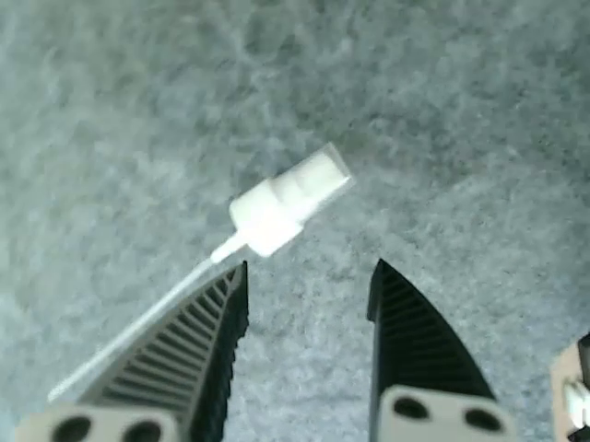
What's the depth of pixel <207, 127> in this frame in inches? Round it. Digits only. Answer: 6
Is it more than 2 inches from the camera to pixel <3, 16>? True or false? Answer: true
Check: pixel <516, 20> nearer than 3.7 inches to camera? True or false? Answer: false
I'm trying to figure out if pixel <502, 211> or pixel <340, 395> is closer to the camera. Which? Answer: pixel <502, 211>
